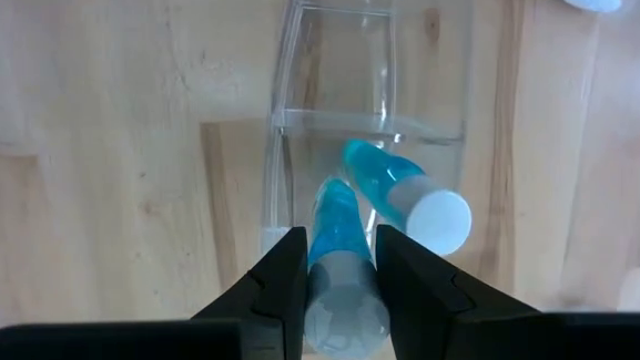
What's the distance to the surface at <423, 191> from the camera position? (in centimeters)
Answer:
11.4 centimeters.
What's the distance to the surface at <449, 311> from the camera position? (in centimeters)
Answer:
6.0 centimeters.
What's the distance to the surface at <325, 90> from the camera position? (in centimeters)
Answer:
19.5 centimeters.
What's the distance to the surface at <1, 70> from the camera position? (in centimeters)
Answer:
17.8 centimeters.
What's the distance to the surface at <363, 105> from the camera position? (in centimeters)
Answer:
19.9 centimeters.
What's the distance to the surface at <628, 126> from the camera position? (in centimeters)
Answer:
21.5 centimeters.
